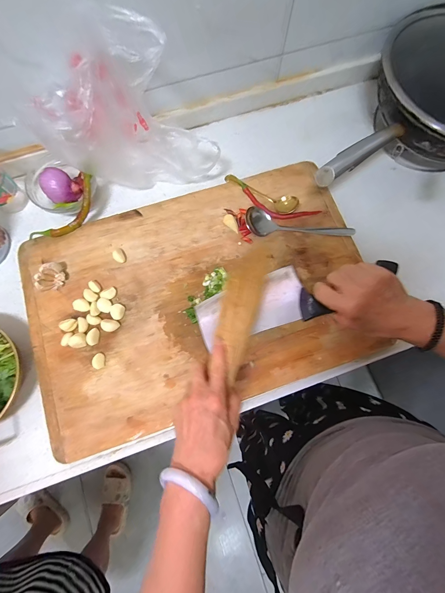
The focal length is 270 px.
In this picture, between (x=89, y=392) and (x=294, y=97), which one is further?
(x=294, y=97)

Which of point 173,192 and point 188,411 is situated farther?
point 173,192

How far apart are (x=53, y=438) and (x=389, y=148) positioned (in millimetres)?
838

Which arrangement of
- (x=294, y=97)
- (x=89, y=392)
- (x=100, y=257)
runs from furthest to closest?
(x=294, y=97) > (x=100, y=257) > (x=89, y=392)

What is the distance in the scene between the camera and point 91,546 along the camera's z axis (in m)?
0.898

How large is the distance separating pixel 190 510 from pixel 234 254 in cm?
38.1

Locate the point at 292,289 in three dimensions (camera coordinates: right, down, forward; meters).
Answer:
(0.098, -0.010, 0.379)

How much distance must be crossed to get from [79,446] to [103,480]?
93.3 cm

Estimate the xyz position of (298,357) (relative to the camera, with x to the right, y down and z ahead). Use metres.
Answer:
(0.128, 0.103, 0.453)

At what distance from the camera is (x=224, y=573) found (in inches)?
40.20

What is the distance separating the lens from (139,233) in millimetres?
509

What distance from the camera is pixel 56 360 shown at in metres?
0.455

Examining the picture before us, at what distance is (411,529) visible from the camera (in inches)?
7.75

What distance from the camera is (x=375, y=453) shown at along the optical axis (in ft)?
0.996

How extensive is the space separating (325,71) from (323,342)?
609mm

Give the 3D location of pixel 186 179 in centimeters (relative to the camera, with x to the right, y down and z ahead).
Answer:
(-7.4, -24.3, 55.9)

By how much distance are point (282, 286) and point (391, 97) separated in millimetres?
408

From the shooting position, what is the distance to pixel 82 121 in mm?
388

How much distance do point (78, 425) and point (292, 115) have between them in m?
0.725

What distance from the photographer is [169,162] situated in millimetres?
515

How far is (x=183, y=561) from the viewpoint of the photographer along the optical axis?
254mm

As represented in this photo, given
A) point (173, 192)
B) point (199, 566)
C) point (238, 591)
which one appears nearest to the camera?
point (199, 566)

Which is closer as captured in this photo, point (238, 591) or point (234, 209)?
point (234, 209)
